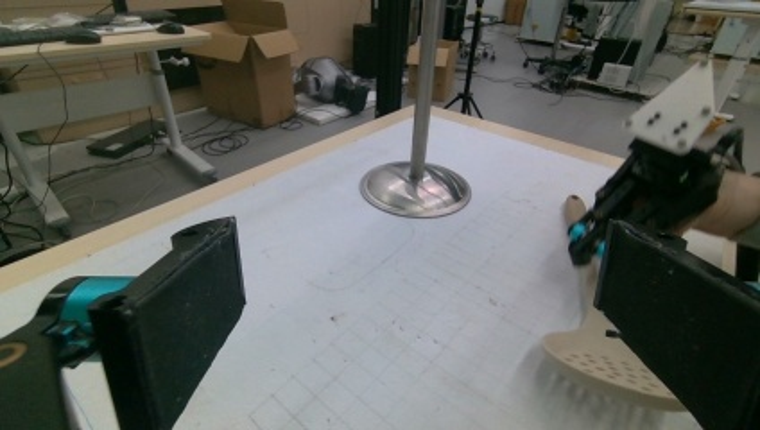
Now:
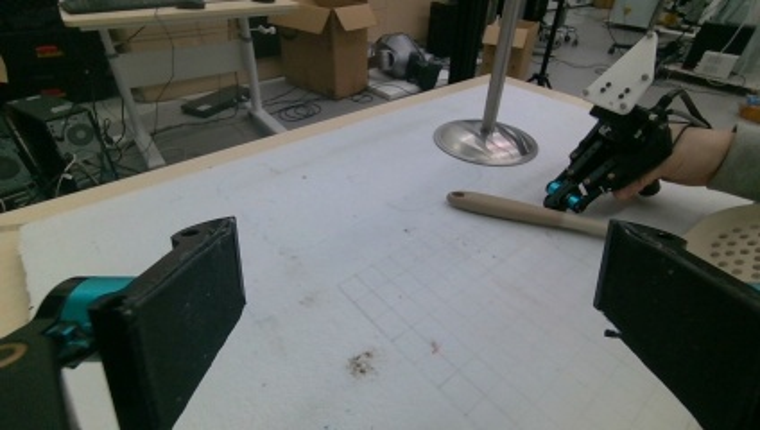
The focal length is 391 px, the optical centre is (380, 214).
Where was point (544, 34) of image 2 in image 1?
[464, 51]
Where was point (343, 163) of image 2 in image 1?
[257, 233]
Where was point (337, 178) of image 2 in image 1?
[250, 253]
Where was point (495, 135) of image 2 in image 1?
[426, 179]
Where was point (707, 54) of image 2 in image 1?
[606, 65]
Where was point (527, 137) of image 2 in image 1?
[458, 178]
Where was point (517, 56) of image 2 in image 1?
[440, 75]
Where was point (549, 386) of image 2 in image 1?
out of view
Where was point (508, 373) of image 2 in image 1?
out of view
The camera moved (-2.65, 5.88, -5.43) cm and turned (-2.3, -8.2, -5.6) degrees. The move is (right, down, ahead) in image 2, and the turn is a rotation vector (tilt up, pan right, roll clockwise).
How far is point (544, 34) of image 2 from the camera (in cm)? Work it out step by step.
Match in image 1: (464, 51)
Lens distortion: small
Without the rotation = (464, 51) rotated by (2.3, 8.2, 5.6) degrees = (545, 37)
Shift in y = 37 − 34 = 3 px, too small to triangulate
Estimated depth ≈ 333.0 cm
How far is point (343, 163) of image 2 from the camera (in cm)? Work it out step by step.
Match in image 1: (257, 233)
Lens distortion: small
Without the rotation = (257, 233) rotated by (2.3, 8.2, 5.6) degrees = (316, 208)
Shift in y = 208 − 163 = 45 px
Pixels from centre = 208 − 214 = -6 px
Depth = (focal length × move down − pixels from centre × move ahead) ÷ shift = (391 × 5.88 − (-6) × (-5.43)) ÷ 45 = (2299.08 − 32.58) ÷ 45 = 2266.5 ÷ 45 = 50.4 cm
